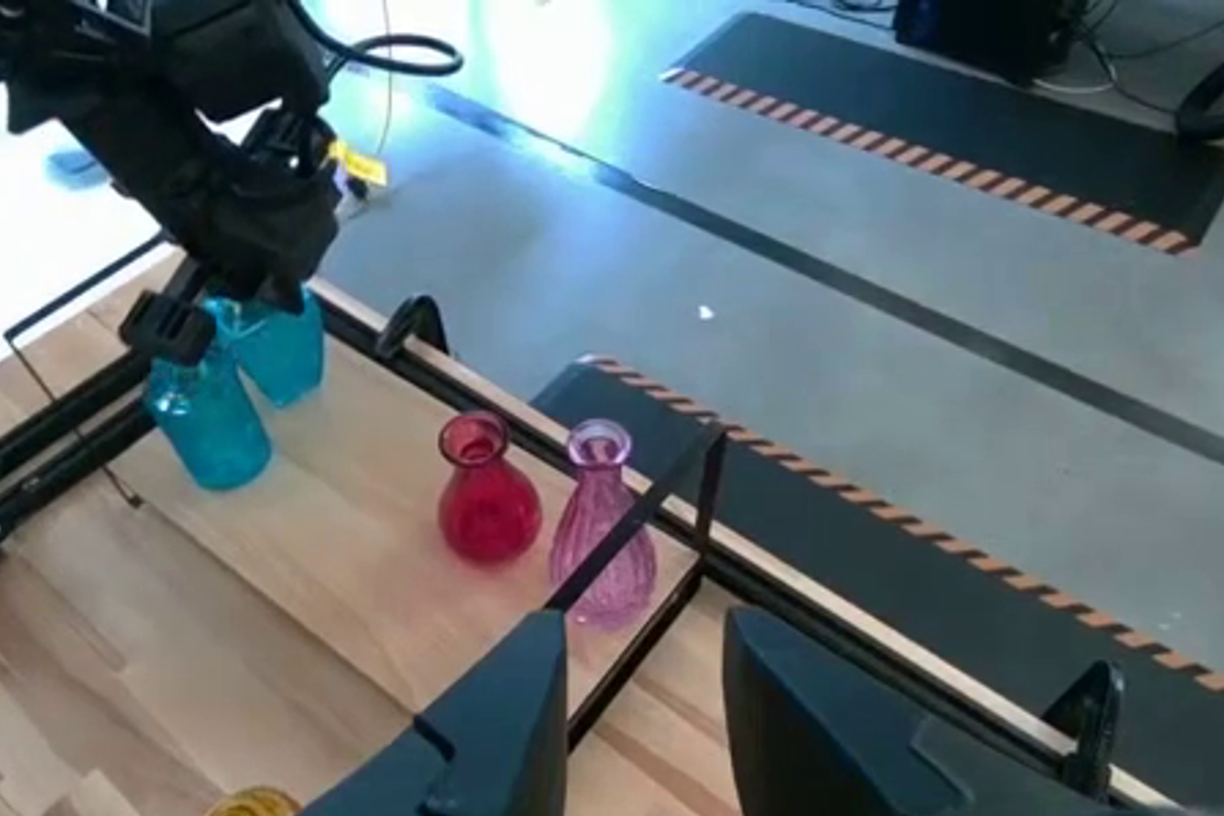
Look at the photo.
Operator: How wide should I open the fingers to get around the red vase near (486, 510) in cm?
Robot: ~5.9 centimeters
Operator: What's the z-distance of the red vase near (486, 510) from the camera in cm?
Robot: ~56.4 centimeters
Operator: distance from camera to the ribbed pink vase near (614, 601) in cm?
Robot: ~55.0 centimeters
